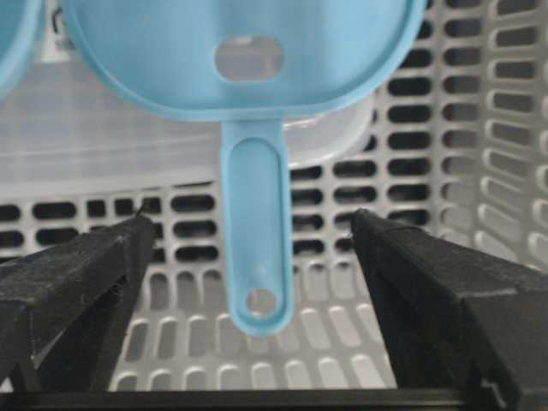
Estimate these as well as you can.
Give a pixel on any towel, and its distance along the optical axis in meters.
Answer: I can't see the towel here.
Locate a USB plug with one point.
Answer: I can't find the USB plug in this picture.
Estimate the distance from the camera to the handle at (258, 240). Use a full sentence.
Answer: The depth of the handle at (258, 240) is 0.206 m.
